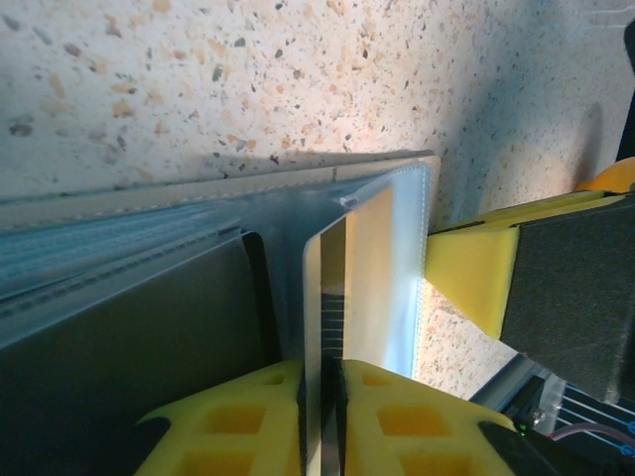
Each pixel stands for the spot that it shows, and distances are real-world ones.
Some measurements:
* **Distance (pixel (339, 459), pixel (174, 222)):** 65 millimetres
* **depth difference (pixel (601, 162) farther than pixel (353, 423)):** 319 millimetres
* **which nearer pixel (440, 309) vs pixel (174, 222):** pixel (174, 222)
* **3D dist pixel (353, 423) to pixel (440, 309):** 125 millimetres
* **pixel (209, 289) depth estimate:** 82 millimetres
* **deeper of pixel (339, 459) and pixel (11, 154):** pixel (339, 459)
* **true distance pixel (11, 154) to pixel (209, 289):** 41 millimetres
